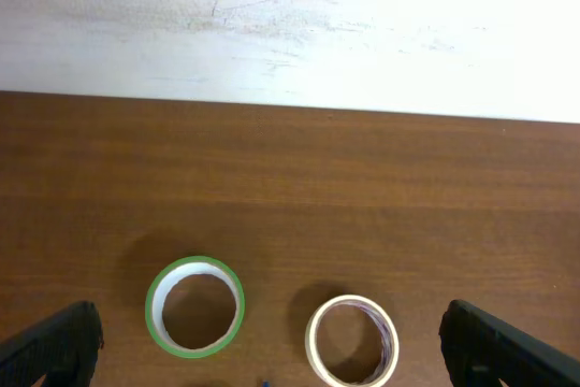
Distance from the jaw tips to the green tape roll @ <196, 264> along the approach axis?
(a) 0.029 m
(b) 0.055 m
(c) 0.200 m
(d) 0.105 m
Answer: c
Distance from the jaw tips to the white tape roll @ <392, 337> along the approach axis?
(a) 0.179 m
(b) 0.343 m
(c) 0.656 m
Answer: a
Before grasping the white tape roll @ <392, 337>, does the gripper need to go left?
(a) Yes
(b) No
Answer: b
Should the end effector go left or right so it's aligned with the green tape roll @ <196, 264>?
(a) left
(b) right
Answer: a
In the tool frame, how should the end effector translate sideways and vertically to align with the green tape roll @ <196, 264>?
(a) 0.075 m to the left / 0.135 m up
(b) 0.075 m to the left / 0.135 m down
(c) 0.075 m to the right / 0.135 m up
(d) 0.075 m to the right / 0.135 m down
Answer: b
